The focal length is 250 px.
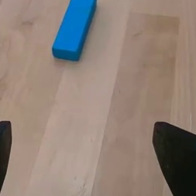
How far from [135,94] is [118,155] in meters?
0.055

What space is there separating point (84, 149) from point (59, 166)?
24 millimetres

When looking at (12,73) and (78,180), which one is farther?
(12,73)

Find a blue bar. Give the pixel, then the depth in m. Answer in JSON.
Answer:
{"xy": [74, 14], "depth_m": 0.239}

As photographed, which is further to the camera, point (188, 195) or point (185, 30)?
point (185, 30)

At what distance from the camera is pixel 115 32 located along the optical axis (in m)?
0.248

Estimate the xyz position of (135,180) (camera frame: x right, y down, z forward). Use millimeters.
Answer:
(26, 59, 187)

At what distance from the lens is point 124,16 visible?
0.845 feet

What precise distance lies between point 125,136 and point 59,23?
0.133 m

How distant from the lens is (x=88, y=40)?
244 mm

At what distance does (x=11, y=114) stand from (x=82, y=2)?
12.9 centimetres

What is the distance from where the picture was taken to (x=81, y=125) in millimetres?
205

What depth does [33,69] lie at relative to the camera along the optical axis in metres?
0.228

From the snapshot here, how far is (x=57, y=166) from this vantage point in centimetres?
18.9

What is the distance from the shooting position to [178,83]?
0.734 ft

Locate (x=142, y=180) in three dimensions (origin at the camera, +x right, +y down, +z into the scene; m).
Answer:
(0.031, 0.059, 0.187)

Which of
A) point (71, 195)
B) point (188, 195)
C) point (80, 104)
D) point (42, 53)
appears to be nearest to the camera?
point (188, 195)

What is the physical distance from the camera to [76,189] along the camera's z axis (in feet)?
0.599
